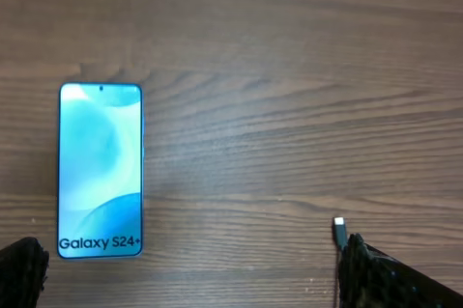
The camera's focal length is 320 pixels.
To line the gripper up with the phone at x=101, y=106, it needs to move 8.7 centimetres left.
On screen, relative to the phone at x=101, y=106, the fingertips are lower.
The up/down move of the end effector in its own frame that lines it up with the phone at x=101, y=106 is 2.3 centimetres down.
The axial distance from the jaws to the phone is 20.2 centimetres.
